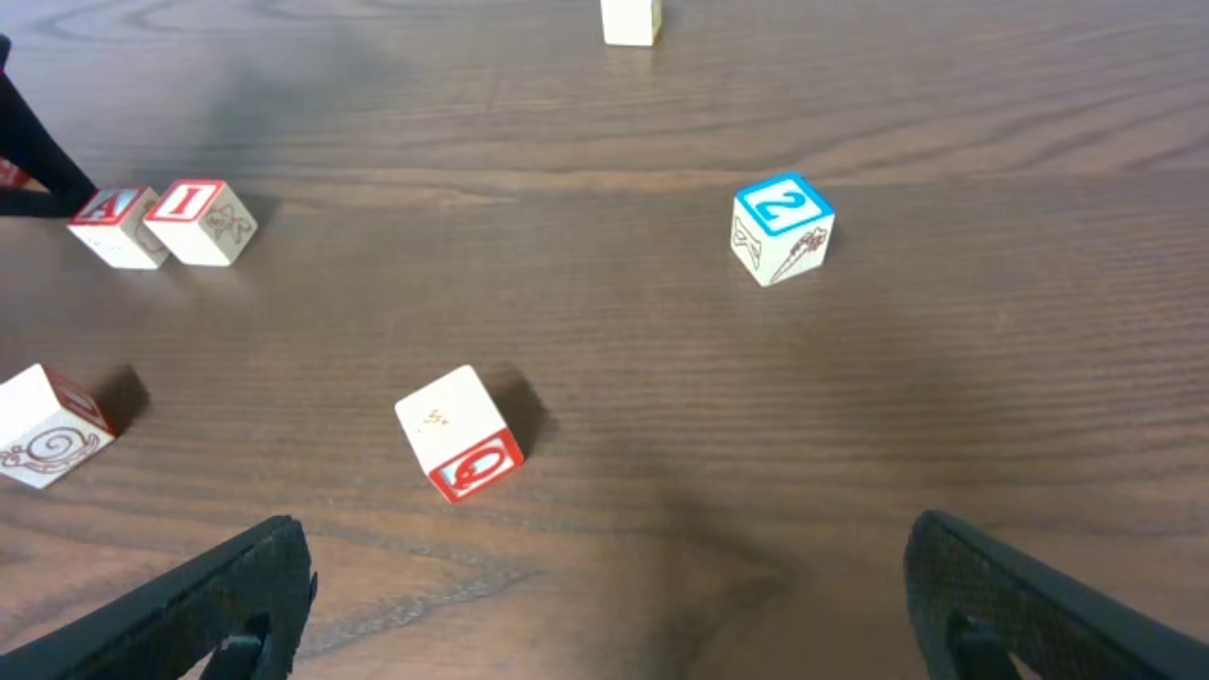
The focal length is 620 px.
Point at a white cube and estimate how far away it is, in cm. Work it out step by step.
Location: (783, 220)
Endpoints: (734, 246), (830, 207)
Apparent span = √((830 - 734)² + (246 - 207)²) = 104 px
Actual span ≈ 4.2 cm
Depth = focal length × actual span / apparent span = 620 × 4.2 / 104 = 25.0 cm
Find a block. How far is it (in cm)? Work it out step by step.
Location: (459, 435)
Endpoints: (429, 383), (486, 486)
Apparent span = √((486 - 429)² + (486 - 383)²) = 118 px
Actual span ≈ 4.1 cm
Depth = focal length × actual span / apparent span = 620 × 4.1 / 118 = 21.5 cm
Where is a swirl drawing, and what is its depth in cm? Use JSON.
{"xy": [61, 446], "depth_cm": 23.4}
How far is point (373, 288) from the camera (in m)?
0.284
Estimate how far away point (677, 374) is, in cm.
23.9
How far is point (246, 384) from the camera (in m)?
0.259
